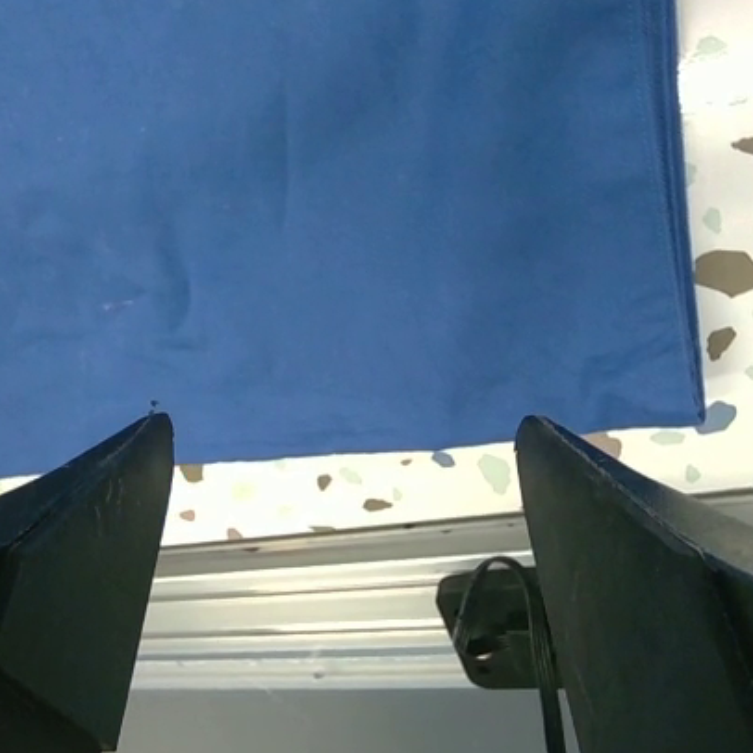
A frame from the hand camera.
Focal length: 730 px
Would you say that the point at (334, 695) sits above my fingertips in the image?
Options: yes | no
no
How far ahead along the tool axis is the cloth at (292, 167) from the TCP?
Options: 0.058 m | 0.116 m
0.116 m
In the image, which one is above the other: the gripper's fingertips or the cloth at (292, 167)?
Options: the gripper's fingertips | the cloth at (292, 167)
the cloth at (292, 167)
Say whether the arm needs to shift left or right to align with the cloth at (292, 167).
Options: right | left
left
